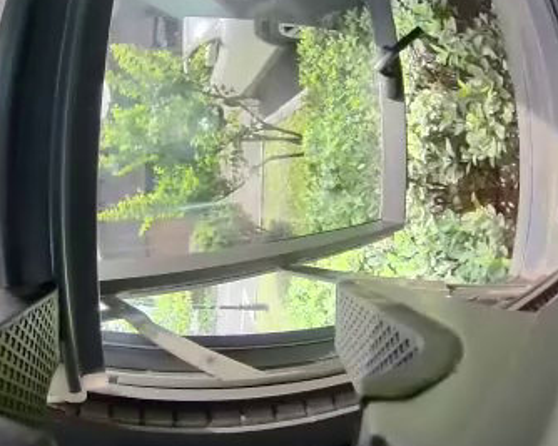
Distance of the spot at <431, 119> from the lens? Measure in inches. Return JSON.
=> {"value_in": 22.5}
How far back from the lens is the spot at <398, 259>? Measure in inches. Return JSON.
=> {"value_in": 27.8}
In this picture, how far from the camera is the spot at <398, 124>? Measure in inches. Return JSON.
=> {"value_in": 20.4}
Tell me the distance from the viewpoint to the spot at <5, 91>. Measure in inches. Return JSON.
=> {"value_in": 2.2}
Is the spot at <400, 236> less than 55 inches away from where the picture was taken? Return JSON.
=> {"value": true}
Which one's nearer, the spot at <386, 14> or the spot at <423, 192>? Return JSON.
=> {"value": "spot at <386, 14>"}
